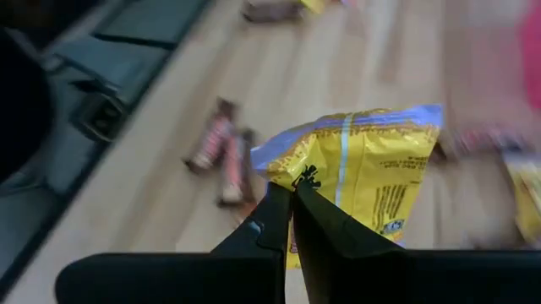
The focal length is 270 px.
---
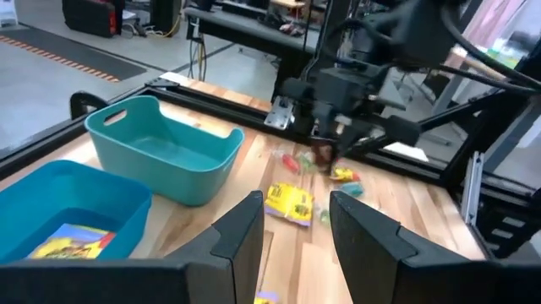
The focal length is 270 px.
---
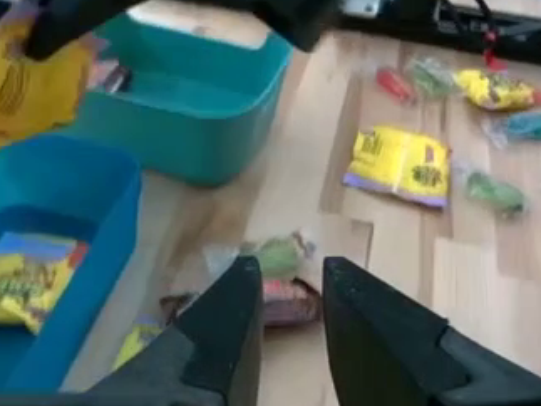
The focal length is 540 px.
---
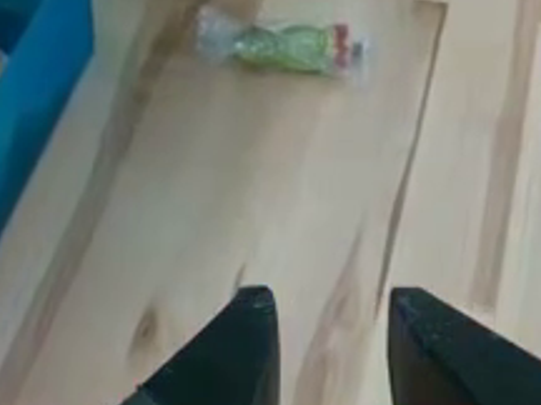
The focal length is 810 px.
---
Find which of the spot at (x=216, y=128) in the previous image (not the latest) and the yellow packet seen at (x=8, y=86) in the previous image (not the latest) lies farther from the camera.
spot at (x=216, y=128) in the previous image (not the latest)
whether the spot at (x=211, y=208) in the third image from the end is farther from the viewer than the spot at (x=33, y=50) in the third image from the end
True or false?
False.
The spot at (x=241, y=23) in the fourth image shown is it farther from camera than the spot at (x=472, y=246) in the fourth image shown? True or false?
True.
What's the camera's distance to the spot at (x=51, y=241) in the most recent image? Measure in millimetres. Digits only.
331
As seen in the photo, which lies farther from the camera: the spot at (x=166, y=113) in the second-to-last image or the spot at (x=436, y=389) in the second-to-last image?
spot at (x=166, y=113) in the second-to-last image
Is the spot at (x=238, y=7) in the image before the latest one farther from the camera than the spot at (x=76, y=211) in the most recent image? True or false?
True.
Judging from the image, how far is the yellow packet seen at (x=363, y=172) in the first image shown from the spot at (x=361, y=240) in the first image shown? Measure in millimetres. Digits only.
52
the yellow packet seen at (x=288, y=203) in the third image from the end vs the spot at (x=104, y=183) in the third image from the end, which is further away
yellow packet seen at (x=288, y=203) in the third image from the end
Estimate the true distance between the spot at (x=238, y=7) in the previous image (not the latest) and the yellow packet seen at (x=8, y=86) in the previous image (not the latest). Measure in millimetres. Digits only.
432
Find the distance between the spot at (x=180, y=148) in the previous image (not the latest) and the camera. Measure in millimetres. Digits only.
378
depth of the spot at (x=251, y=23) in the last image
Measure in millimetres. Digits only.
387
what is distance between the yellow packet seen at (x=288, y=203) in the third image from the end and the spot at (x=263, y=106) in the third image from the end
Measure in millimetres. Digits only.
357
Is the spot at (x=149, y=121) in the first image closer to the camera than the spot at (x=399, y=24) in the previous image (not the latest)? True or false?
True.
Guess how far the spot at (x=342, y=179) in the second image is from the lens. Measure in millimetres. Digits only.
540
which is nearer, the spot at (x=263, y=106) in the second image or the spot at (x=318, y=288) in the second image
spot at (x=318, y=288) in the second image
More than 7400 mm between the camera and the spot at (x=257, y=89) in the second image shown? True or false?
False.
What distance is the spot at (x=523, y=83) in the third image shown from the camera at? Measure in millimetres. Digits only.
522
